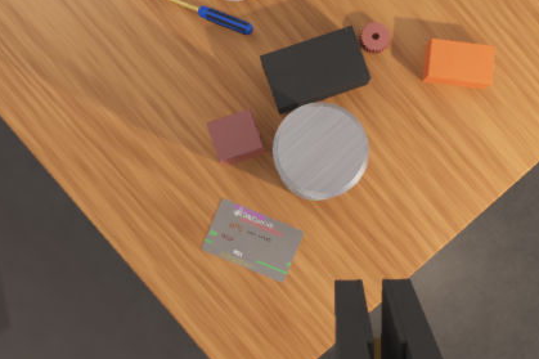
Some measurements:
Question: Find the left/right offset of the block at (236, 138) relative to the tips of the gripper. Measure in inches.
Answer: 3.4in left to line up with the block at (236, 138).

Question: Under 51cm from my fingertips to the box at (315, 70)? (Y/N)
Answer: Y

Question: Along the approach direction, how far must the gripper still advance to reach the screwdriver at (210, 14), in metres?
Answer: 0.401m more.

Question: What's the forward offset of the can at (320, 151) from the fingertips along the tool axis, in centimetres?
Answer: 27.0cm ahead.

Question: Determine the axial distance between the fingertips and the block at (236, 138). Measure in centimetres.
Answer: Approx. 33.8cm.

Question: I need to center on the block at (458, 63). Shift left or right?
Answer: Looks like right.

